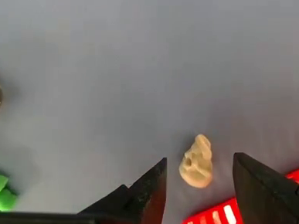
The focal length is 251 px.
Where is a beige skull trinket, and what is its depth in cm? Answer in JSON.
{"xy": [195, 161], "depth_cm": 10.8}
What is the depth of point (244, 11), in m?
0.10
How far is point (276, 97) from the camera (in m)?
0.11
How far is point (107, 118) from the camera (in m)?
0.11
